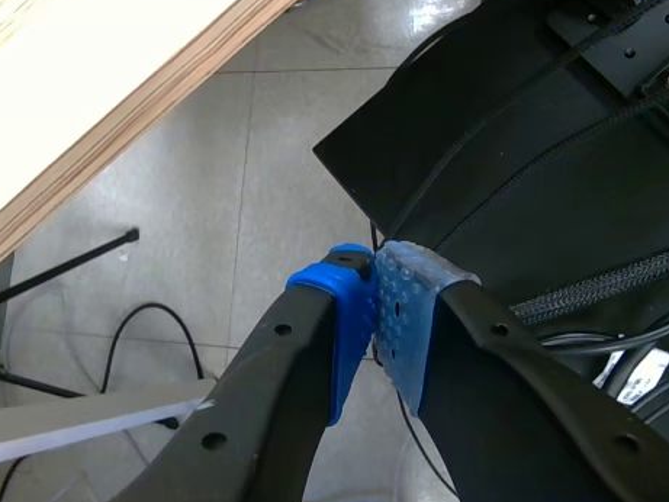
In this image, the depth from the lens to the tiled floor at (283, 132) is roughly 0.909 meters.
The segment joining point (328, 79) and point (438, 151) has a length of 0.597 meters.
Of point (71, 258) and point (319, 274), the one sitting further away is point (71, 258).
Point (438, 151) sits 0.351 meters from the camera.
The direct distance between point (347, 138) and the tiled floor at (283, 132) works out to 0.561 meters.
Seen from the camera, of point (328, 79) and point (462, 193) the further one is point (328, 79).
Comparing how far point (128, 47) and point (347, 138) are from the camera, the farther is point (347, 138).
